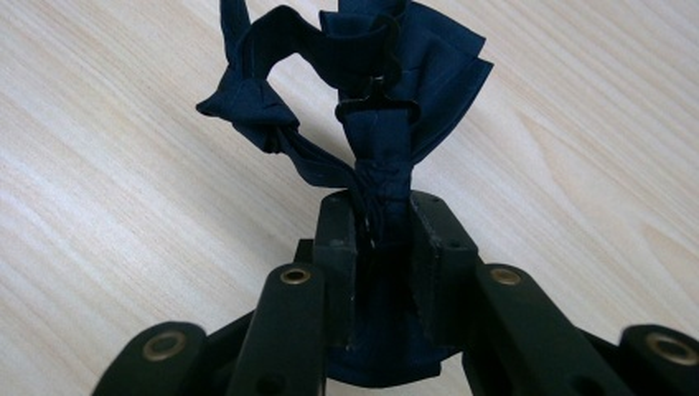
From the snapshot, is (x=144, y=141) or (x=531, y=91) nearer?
(x=144, y=141)

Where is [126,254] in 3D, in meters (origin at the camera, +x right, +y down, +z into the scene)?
(-0.094, 0.024, 0.150)

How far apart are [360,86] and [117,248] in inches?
4.90

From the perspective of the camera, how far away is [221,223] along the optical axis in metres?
0.158

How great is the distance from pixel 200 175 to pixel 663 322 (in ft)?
0.780

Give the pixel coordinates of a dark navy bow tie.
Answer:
(363,91)

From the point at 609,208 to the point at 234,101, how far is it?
192 mm

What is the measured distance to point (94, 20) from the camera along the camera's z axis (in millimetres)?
163

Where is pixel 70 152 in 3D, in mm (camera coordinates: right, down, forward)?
(-120, -19, 153)

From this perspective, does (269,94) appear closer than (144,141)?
Yes

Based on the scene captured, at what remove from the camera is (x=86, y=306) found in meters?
0.145

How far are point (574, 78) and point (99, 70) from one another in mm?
237

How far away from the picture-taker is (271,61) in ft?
0.334

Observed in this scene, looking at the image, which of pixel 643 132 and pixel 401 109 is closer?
pixel 401 109

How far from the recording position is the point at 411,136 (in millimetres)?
97

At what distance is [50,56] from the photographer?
0.158 meters

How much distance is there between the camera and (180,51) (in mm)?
166

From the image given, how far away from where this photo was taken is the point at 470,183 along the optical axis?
17.6 centimetres
